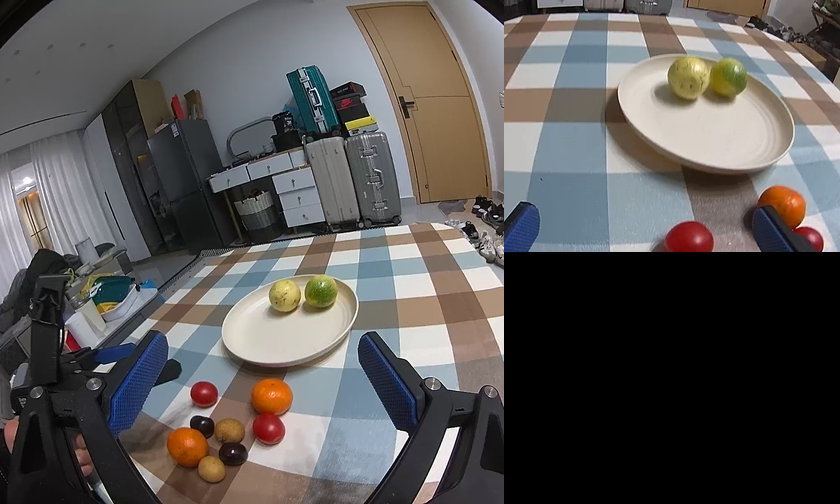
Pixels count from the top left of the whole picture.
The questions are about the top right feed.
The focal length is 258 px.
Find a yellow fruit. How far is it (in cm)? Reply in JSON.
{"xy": [688, 78], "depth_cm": 30.2}
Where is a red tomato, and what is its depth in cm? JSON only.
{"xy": [688, 242], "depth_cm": 16.7}
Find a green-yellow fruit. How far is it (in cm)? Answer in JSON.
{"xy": [729, 77], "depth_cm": 32.3}
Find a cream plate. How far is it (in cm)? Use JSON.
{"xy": [707, 144], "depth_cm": 28.2}
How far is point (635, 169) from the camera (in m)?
0.250
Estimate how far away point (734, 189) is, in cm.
24.3
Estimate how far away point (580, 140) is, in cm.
27.0
